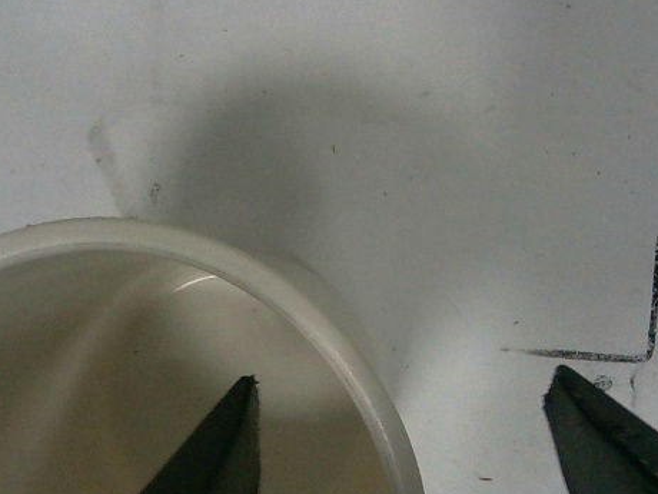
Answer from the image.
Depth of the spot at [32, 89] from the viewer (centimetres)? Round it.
17 cm
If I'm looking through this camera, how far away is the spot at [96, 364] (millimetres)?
155 mm
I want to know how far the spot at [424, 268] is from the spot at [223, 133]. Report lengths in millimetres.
71 mm
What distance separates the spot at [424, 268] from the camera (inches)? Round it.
6 in
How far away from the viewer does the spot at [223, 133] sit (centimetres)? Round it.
17 cm
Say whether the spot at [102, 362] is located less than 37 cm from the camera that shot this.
Yep
